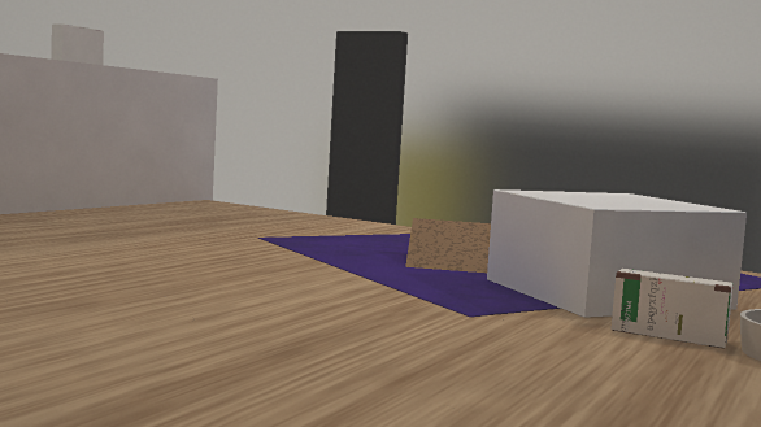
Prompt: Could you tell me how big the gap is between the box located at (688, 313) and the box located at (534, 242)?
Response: 20 millimetres

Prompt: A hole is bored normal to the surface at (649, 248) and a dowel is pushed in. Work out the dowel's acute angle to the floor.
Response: 0 degrees

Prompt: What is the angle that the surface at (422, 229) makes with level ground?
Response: 25 degrees

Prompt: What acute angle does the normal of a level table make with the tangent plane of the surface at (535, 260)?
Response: 0 degrees

